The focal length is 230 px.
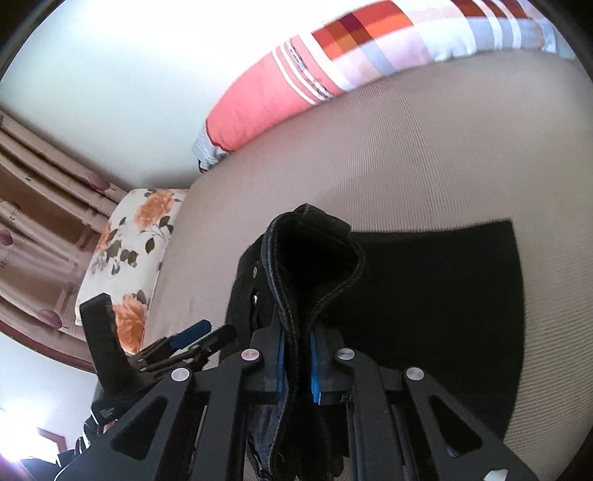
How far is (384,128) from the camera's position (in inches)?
10.75

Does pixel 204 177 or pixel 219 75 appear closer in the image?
pixel 219 75

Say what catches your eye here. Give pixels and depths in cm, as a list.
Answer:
- pants [311,252]: 11.9 cm

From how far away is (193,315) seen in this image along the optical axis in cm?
39.1

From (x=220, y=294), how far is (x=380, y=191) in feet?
0.931

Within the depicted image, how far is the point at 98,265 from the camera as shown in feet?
1.999

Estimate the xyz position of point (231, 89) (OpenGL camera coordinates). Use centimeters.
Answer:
(-15.5, 39.7, -44.2)

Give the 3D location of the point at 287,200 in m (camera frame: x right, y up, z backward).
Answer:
(-0.011, 0.077, -0.342)

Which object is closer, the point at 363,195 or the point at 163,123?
the point at 363,195

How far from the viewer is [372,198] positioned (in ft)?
0.804

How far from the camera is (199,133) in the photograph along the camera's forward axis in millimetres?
607

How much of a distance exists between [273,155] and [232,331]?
34.9 centimetres

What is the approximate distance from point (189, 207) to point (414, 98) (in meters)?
0.651

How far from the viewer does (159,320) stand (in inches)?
19.42

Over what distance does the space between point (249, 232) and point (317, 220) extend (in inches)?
10.76

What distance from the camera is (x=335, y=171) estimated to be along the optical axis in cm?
30.0

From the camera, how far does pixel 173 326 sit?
0.430 metres

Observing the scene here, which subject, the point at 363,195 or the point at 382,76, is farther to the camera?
the point at 382,76
